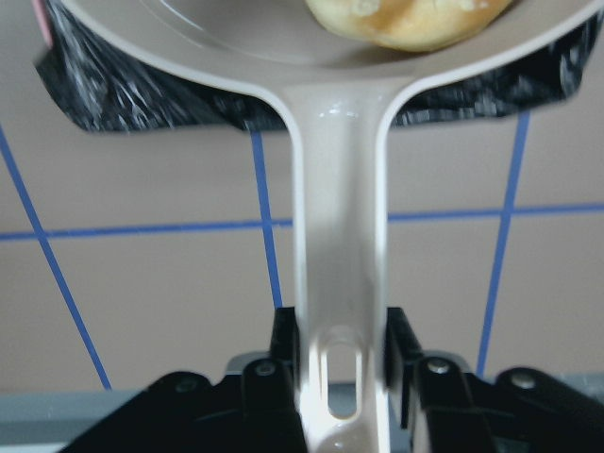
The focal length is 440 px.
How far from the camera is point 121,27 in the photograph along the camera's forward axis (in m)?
0.161

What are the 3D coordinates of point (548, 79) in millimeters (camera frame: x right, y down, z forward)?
(144, -88, 265)

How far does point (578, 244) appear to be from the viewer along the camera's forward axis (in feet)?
1.493

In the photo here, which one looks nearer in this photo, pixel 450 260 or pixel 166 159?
pixel 166 159

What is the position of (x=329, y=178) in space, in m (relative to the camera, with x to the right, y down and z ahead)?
(0.007, -0.016, 0.155)

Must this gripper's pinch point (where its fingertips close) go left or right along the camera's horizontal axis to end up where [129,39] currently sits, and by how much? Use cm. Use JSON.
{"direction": "left", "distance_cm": 7.6}

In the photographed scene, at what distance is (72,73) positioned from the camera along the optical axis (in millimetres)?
272

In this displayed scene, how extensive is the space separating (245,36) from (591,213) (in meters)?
0.398

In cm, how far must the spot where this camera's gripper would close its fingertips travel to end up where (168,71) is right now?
11.3

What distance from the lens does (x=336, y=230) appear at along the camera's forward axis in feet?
0.512

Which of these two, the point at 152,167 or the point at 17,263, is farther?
the point at 17,263

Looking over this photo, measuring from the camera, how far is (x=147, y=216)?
44.6 centimetres

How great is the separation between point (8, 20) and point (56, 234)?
205mm

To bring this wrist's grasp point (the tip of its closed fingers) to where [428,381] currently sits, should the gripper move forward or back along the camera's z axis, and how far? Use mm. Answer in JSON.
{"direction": "back", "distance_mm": 55}

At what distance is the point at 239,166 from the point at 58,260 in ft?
0.753

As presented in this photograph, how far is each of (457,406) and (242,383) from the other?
4.9 centimetres

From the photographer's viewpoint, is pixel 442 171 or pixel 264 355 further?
pixel 442 171

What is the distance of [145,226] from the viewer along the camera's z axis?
452 millimetres

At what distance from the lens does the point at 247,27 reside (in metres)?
0.196

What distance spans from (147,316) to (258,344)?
132 mm

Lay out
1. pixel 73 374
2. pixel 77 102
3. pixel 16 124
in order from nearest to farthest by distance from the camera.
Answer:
pixel 77 102 → pixel 16 124 → pixel 73 374

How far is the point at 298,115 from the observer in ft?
0.507

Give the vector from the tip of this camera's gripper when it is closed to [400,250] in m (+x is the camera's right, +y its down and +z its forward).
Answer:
(0.084, -0.012, 0.302)

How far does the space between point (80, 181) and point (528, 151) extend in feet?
1.398

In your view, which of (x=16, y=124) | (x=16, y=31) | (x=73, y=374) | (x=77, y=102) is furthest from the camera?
(x=73, y=374)

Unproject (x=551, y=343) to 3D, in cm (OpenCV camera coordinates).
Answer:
(28.8, 14.1, 52.3)

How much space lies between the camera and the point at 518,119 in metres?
0.393
